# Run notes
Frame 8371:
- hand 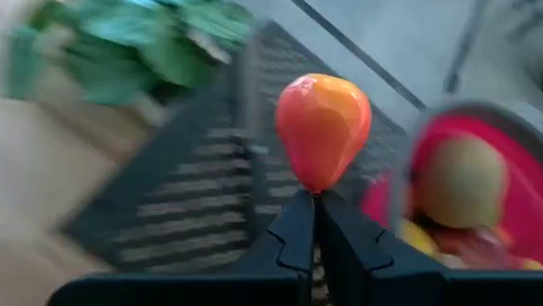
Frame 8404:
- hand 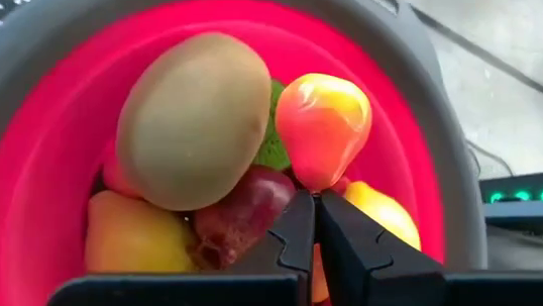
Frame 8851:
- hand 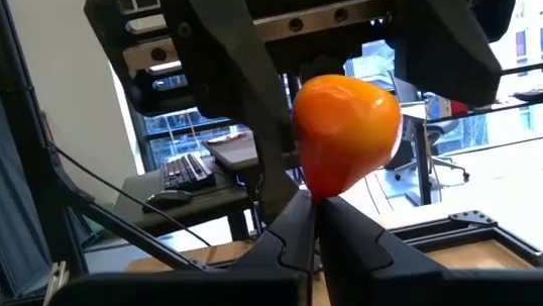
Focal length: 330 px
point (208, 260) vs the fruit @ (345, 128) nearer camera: the fruit @ (345, 128)
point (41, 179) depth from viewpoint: 0.520 metres
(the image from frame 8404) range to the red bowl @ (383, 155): 0.168 metres
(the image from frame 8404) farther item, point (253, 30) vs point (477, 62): point (477, 62)
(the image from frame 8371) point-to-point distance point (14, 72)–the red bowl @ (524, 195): 0.401 metres
